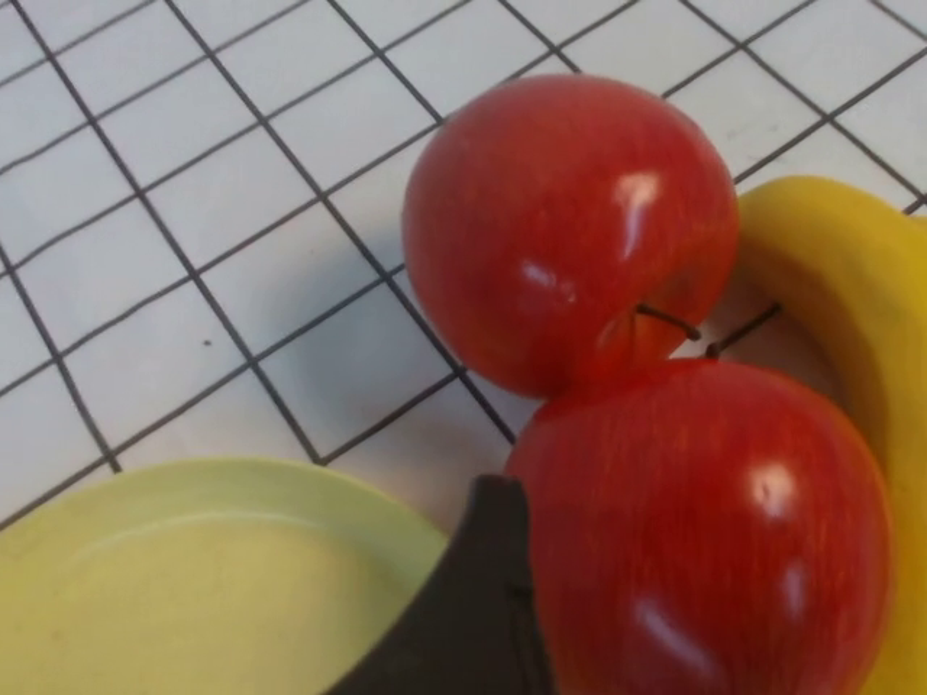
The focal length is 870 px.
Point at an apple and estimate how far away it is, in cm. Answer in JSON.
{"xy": [571, 201], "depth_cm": 17.9}
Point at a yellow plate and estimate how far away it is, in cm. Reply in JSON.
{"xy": [191, 578], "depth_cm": 24.1}
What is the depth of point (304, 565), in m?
0.239
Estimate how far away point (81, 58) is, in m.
0.346
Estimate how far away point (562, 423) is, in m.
0.174
